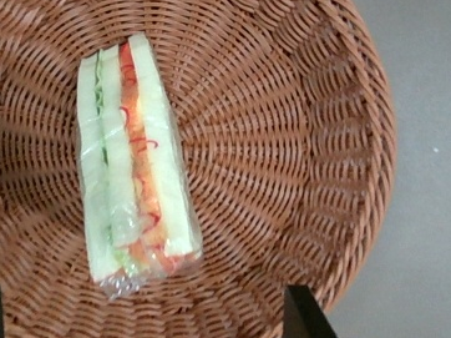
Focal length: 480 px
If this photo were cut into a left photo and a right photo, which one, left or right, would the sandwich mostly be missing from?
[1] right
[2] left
[1]
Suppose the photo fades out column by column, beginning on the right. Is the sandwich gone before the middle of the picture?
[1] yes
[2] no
[2]
